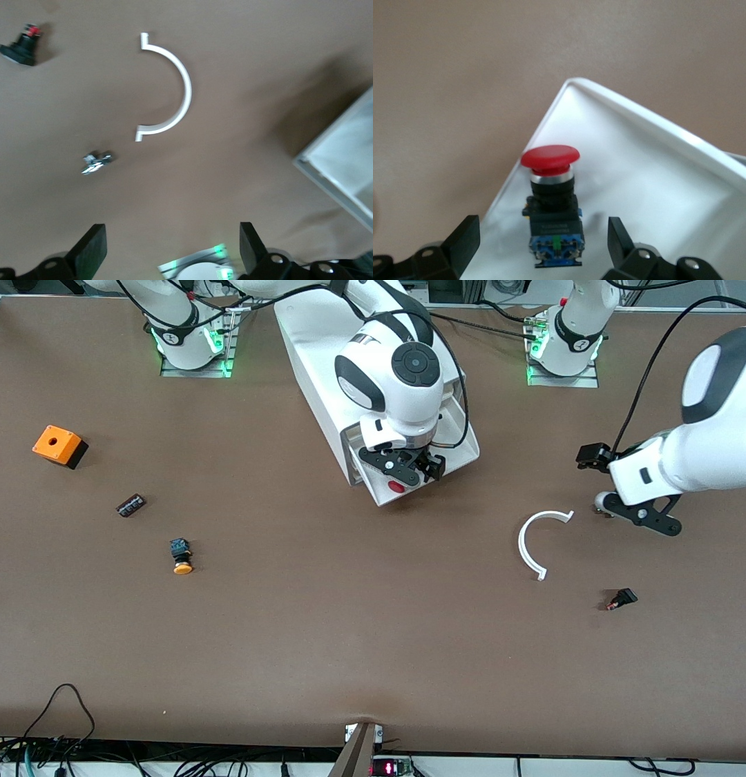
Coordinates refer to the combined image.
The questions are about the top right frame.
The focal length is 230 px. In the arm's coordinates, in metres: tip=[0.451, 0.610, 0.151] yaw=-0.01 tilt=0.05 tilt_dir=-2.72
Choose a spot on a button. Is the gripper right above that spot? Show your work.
Button: pixel (552, 204)
Where the gripper would land: (545, 223)
Error right in the picture: about 0.007 m
Error up in the picture: about 0.020 m
Picture right, in the arm's axes = (cos(yaw), sin(yaw)) = (cos(-0.01), sin(-0.01)) = (1.000, -0.010)
Picture up, in the arm's axes = (-sin(yaw), cos(yaw)) = (0.010, 1.000)
Move = error right * picture right + error up * picture up = 0.007 * (1.000, -0.010) + 0.020 * (0.010, 1.000) = (0.007, 0.020) m
New position = tip + move = (0.451, 0.610) + (0.007, 0.020) = (0.458, 0.630) m
Distance to move = sqrt(0.007^2 + 0.020^2) = 0.021 m
Lined up (within 0.02 m)? 0.021 >= 0.02, so no
